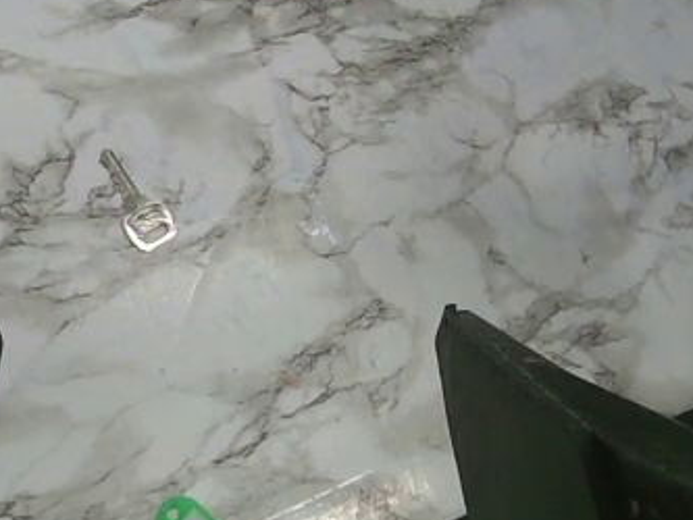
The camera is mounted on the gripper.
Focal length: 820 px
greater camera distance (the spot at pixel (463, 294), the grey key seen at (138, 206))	The spot at pixel (463, 294).
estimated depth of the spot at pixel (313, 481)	39.4 centimetres.
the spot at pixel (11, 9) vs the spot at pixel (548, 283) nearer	The spot at pixel (11, 9).
